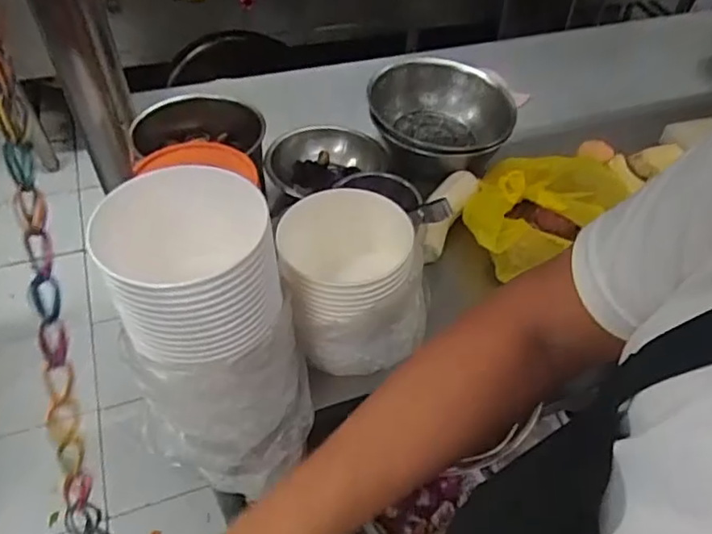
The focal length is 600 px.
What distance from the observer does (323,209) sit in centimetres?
65.2

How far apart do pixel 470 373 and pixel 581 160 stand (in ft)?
1.84

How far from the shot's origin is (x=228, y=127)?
0.92 m

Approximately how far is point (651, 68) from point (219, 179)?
127.9 centimetres

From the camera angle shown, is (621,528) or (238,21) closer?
(621,528)

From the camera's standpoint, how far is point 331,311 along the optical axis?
23.36 inches

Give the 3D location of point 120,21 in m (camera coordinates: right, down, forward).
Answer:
(-0.801, -0.838, 2.103)

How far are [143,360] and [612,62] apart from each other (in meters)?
1.27

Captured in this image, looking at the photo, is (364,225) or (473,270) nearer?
(364,225)

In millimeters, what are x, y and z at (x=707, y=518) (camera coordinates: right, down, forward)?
(140, 100, 230)

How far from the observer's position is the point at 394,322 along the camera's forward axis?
0.63 meters

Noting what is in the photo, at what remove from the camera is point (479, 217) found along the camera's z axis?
0.79m

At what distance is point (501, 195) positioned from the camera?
790 mm

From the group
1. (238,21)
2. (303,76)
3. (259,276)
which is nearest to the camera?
(259,276)

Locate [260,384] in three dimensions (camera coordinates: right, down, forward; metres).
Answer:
(-0.089, 0.110, 0.567)

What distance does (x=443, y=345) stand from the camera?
41.4cm

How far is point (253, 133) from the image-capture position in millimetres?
921

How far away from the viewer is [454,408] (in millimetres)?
401

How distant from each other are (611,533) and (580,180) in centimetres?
64.4

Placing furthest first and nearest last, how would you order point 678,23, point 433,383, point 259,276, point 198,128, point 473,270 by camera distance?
point 678,23
point 198,128
point 473,270
point 259,276
point 433,383

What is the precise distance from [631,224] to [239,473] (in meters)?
0.46

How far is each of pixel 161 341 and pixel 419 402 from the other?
0.24 meters

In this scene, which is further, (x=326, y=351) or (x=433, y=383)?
(x=326, y=351)
